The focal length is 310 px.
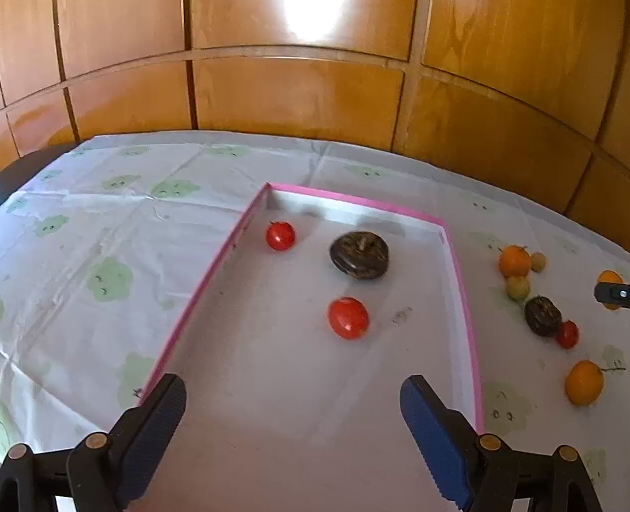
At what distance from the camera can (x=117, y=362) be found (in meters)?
0.17

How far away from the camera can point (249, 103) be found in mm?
492

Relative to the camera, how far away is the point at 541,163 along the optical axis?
43.3 cm

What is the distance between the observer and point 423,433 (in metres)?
0.08

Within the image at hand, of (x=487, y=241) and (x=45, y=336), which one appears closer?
(x=45, y=336)

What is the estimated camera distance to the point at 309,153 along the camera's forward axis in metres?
0.45

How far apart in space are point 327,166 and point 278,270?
0.22 meters

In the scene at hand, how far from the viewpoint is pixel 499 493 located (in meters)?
0.04

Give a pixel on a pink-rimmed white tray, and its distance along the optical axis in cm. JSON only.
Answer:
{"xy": [457, 293], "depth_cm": 22.4}

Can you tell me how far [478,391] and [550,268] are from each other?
278 millimetres

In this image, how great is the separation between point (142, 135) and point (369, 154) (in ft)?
1.43

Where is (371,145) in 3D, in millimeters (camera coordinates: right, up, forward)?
(101, 194, 508)

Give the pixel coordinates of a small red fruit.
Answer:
[567, 334]

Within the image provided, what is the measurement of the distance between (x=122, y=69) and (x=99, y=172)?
0.880 ft

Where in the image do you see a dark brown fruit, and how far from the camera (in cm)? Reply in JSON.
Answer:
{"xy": [359, 255], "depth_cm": 24.2}

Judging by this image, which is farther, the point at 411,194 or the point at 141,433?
the point at 411,194

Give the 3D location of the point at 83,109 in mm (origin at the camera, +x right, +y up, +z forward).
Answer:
(-539, 377, 519)

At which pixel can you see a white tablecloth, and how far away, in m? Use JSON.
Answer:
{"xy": [95, 263], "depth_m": 0.245}

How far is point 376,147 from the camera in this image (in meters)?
0.51

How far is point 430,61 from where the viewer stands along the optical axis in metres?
0.39

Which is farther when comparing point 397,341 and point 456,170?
point 456,170
